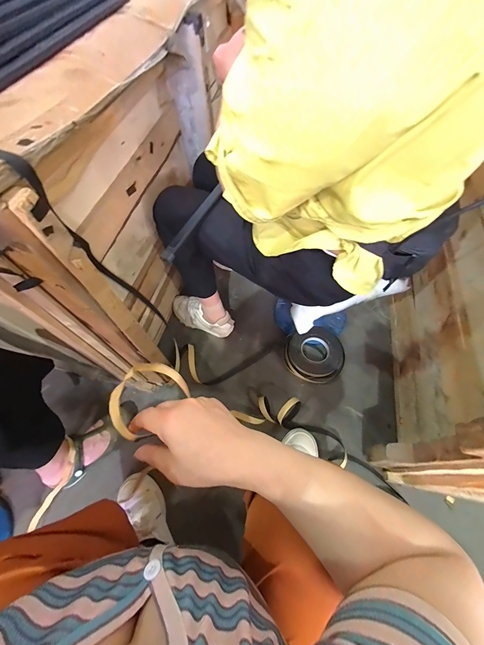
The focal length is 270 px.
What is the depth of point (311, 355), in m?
0.784
